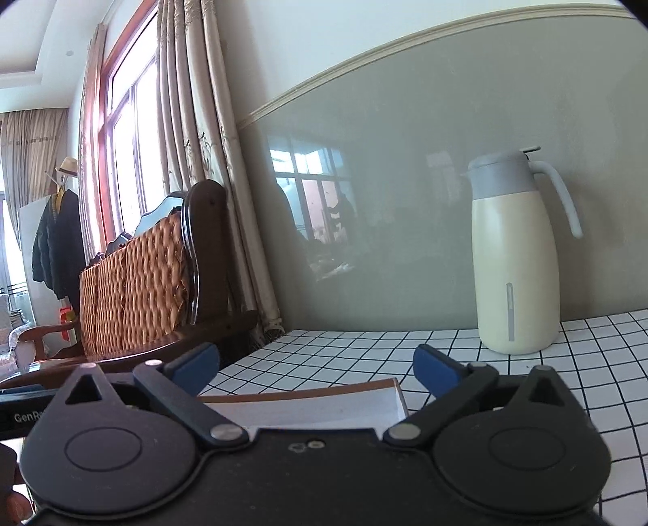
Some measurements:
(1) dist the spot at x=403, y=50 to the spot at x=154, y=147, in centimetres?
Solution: About 121 cm.
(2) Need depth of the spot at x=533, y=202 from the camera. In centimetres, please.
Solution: About 30 cm.
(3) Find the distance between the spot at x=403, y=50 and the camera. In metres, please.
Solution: About 0.45 m.
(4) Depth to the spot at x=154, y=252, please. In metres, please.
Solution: About 0.74 m.
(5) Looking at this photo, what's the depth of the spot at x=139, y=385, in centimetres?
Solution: About 7 cm.
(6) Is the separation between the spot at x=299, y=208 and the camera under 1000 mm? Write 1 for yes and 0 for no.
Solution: 1
